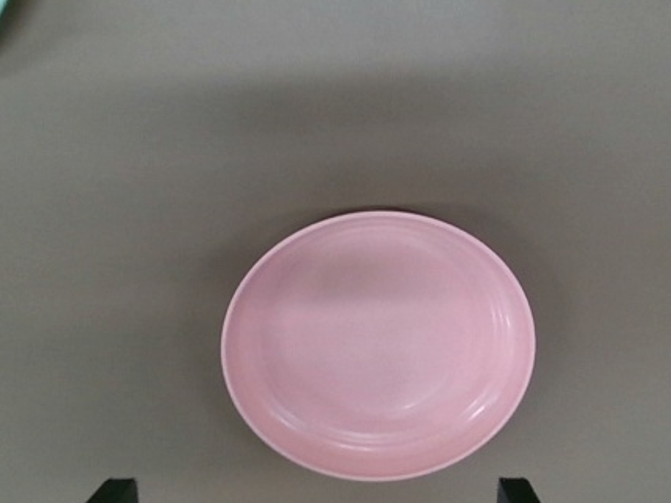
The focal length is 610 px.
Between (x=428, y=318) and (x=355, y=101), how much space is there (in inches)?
5.81

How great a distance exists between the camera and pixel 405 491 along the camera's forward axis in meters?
0.45

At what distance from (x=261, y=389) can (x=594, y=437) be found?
244mm

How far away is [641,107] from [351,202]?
0.18m

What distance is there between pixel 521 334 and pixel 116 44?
294 millimetres

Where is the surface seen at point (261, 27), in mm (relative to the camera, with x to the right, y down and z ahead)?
(-40, -122, 334)

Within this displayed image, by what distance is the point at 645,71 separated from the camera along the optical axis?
1.111 feet

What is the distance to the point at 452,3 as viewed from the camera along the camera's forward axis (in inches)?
12.91

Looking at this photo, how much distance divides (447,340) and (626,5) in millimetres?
225

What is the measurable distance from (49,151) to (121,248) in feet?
0.23

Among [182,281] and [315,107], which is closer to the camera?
[315,107]

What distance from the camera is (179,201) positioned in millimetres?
371

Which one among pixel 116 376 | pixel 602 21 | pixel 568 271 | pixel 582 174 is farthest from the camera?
pixel 116 376

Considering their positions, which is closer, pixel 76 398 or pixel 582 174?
pixel 582 174

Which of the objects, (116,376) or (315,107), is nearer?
(315,107)

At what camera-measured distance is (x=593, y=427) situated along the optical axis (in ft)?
1.41

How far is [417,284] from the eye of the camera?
15.25 inches

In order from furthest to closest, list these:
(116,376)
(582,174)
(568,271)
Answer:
(116,376) → (568,271) → (582,174)

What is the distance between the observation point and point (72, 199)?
37.2cm

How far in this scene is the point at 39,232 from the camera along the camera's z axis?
379mm

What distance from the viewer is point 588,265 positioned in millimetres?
383

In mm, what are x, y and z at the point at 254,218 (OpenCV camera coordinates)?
(-49, -20, 375)

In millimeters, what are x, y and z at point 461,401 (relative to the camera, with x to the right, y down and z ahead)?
(87, 103, 413)
